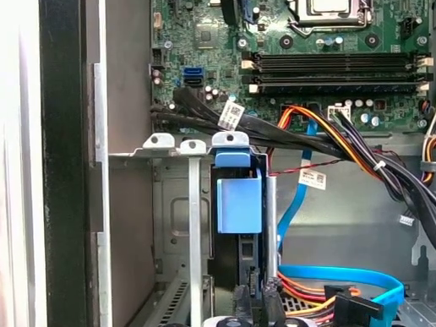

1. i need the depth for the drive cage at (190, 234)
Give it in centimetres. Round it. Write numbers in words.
sixteen centimetres
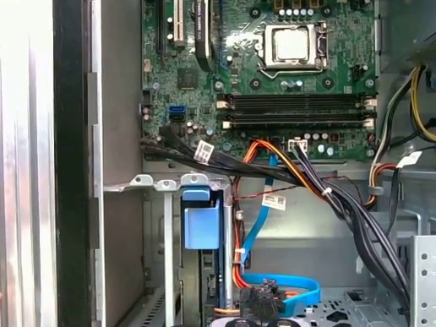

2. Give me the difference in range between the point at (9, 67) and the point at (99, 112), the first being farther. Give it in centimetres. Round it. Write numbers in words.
eighteen centimetres
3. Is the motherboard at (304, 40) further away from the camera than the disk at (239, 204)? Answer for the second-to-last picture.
yes
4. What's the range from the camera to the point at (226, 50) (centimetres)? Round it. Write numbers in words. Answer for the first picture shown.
thirty centimetres
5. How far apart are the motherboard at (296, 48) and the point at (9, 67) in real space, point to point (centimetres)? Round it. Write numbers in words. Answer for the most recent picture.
thirty-two centimetres
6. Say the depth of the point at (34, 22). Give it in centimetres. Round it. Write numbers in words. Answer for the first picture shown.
thirty-three centimetres
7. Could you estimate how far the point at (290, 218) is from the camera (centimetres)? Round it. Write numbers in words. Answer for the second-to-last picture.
twenty-five centimetres
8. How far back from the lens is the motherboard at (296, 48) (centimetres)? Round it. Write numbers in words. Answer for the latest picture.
thirty-four centimetres
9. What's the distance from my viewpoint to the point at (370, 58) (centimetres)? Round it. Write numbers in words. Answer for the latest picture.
thirty-four centimetres
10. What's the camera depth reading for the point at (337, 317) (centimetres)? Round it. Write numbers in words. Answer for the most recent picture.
thirty-one centimetres
